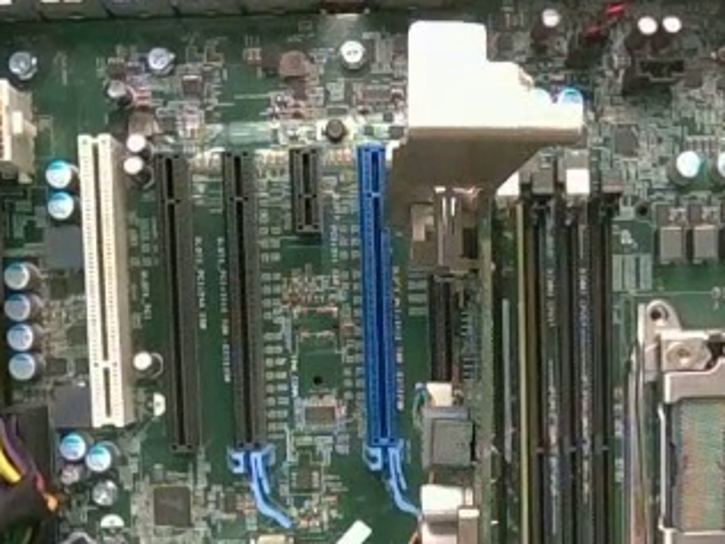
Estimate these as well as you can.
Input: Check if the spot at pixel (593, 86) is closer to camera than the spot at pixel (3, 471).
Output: nope
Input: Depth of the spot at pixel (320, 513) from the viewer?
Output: approx. 11 inches
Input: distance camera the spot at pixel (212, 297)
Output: approx. 11 inches
